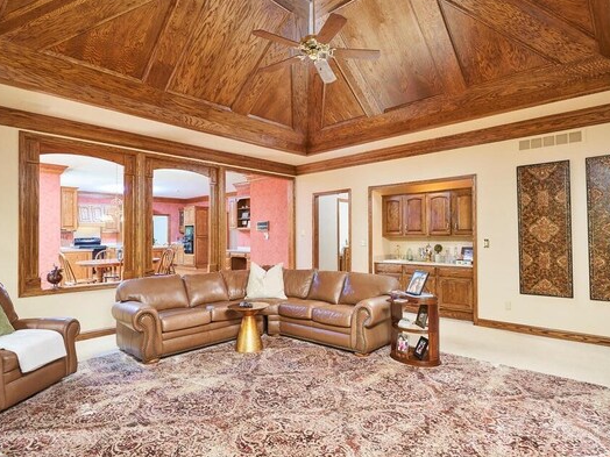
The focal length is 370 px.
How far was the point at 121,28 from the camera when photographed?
13.5 feet

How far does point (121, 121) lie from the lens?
16.8ft

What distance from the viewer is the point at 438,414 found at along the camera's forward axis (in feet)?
8.65

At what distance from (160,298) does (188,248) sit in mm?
8167

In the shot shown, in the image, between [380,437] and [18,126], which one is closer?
[380,437]

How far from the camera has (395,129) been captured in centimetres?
573

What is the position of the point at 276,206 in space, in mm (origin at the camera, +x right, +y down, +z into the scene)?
(-646, -506, 8773)

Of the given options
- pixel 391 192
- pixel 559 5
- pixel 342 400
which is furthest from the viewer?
pixel 391 192

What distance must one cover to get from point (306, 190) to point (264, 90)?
106 inches

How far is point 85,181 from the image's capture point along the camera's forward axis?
33.3ft

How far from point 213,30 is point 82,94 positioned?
1648mm

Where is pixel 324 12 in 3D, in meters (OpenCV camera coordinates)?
(0.24, -2.63, 4.65)

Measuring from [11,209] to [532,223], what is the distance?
6.52m

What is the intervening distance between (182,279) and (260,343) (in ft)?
4.63

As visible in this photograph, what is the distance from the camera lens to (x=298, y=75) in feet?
18.4

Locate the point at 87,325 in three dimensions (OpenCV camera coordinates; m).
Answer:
(-2.93, 1.31, 5.19)

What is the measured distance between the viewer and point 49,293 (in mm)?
4880

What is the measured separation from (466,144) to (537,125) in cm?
96

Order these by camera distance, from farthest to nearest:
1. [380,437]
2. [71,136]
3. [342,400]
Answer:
1. [71,136]
2. [342,400]
3. [380,437]

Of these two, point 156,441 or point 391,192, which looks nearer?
point 156,441

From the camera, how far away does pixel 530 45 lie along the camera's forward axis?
13.3 feet

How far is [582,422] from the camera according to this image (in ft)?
8.06

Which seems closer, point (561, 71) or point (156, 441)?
point (156, 441)
